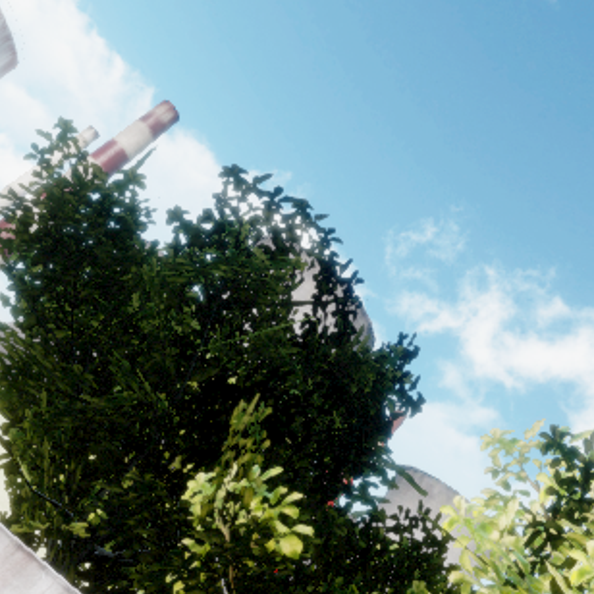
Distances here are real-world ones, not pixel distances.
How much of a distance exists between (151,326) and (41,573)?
4.74m

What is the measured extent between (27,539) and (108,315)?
3740 mm

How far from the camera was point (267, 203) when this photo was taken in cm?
819

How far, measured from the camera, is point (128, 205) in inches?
373

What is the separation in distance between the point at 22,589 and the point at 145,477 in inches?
143

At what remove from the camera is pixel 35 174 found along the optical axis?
998 centimetres

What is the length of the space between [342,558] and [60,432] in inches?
185

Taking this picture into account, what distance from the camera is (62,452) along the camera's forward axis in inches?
315

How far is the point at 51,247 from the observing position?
8499 millimetres

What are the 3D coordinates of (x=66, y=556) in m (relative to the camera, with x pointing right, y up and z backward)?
(-3.51, -3.94, -8.81)

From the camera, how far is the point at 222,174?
326 inches

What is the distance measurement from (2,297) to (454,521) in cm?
784

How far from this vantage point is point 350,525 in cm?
940

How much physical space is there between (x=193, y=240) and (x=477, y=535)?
15.8 ft

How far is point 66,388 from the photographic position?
806cm

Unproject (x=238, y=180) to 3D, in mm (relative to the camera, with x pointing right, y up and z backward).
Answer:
(-837, 1527, -8271)

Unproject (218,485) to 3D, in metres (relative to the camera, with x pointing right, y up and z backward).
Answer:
(-0.69, -1.62, -5.14)

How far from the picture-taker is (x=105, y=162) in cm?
6974
